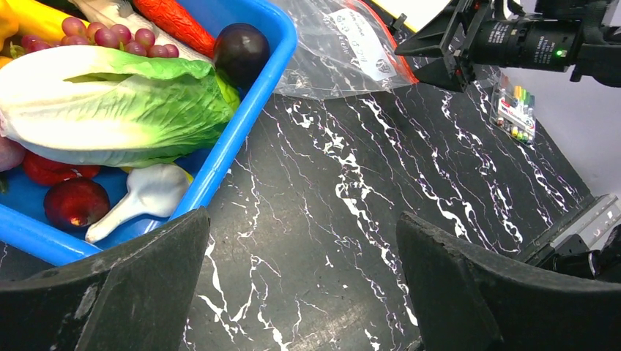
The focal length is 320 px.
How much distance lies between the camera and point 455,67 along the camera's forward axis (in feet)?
1.43

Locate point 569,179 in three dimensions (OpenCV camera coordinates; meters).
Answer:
(0.530, 0.002, 0.626)

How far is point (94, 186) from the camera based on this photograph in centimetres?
29.0

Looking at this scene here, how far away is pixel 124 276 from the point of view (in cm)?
8.3

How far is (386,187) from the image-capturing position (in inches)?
18.03

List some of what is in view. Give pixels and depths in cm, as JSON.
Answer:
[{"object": "blue bin", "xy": [242, 121], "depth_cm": 26.8}]

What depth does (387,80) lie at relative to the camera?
49.1cm

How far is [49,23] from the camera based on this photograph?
0.29 metres

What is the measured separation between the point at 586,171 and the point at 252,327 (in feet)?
2.43

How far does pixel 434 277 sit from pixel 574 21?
1.337ft

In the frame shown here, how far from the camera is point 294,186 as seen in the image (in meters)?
0.41

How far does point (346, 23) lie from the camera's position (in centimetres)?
51.0

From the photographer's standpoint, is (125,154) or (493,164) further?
(493,164)

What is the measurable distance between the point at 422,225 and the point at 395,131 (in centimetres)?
41.3

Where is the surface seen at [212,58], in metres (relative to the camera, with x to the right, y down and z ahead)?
(-0.110, -0.143, 0.374)

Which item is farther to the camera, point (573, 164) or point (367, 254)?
point (573, 164)

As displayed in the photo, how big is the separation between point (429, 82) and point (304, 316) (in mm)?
389

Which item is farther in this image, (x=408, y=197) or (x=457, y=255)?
(x=408, y=197)
